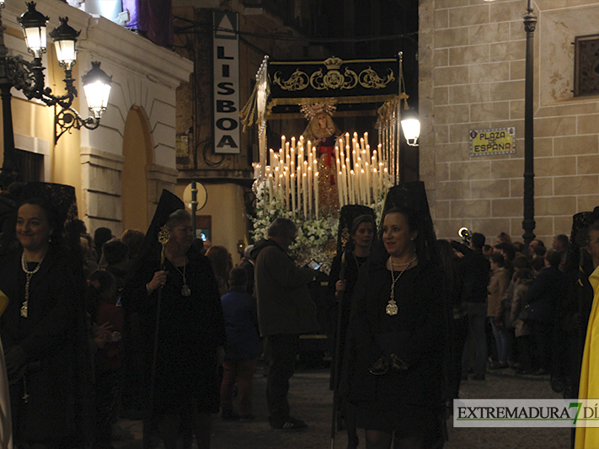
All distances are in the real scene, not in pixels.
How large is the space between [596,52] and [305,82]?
20.9 feet

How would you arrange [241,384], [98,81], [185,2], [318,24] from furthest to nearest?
1. [318,24]
2. [185,2]
3. [98,81]
4. [241,384]

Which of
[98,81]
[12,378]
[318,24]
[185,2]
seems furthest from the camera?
[318,24]

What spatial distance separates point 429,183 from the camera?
1868 cm

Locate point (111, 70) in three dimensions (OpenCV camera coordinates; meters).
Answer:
(-3.48, -2.86, 17.50)

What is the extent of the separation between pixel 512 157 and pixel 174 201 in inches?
500

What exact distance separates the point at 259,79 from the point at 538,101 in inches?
235

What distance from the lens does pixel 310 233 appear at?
12.9 metres

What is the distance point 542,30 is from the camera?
17658 millimetres

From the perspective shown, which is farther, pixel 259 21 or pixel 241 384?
pixel 259 21

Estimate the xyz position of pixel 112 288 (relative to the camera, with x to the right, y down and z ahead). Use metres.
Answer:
(-1.41, 0.48, 7.11)

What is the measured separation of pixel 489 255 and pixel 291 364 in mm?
6484

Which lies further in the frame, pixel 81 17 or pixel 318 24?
pixel 318 24

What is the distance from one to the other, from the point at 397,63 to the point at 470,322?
4118 mm

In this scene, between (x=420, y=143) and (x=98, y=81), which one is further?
(x=420, y=143)

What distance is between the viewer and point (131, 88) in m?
18.4

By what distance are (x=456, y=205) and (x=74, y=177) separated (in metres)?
7.30

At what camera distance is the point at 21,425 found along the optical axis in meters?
4.97

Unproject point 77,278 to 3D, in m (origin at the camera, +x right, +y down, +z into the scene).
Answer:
(-1.23, 0.30, 5.22)

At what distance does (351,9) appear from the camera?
126 feet

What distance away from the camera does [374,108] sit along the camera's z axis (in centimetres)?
1534

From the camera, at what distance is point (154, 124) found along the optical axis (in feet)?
64.9

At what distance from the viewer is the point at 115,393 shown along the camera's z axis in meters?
7.30
